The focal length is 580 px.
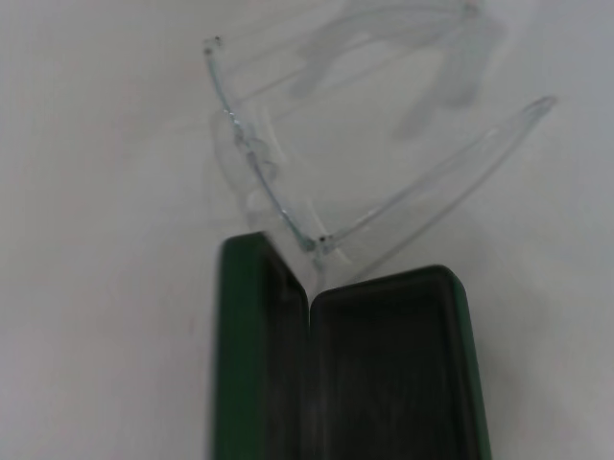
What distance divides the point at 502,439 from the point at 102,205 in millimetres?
238

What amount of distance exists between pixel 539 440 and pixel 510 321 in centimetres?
4.6

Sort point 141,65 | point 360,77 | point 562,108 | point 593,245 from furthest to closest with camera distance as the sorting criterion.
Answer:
point 141,65, point 360,77, point 562,108, point 593,245

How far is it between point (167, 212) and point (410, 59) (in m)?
0.157

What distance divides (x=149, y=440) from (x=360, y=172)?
160mm

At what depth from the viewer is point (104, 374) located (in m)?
0.280

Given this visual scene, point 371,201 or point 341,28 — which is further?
point 341,28

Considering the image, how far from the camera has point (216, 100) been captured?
1.148 feet

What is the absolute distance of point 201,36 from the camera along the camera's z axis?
0.382m

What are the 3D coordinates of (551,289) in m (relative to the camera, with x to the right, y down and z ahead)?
(0.102, 0.023, 0.240)

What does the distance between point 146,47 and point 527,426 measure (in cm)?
32.1

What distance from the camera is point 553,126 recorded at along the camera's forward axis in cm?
27.7

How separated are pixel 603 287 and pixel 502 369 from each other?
52 millimetres

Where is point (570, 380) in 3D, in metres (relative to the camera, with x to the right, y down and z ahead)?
(0.101, 0.056, 0.222)

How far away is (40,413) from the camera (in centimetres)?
27.9

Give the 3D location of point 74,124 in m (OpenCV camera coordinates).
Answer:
(-0.143, -0.069, 0.373)

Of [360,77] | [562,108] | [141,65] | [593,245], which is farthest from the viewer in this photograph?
[141,65]

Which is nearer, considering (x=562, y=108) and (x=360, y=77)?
(x=562, y=108)

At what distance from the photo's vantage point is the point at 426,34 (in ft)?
1.076

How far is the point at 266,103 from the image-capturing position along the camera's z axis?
1.107ft

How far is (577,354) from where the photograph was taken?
22.5 cm

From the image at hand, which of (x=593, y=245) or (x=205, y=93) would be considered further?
(x=205, y=93)

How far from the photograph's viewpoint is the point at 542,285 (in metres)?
0.242
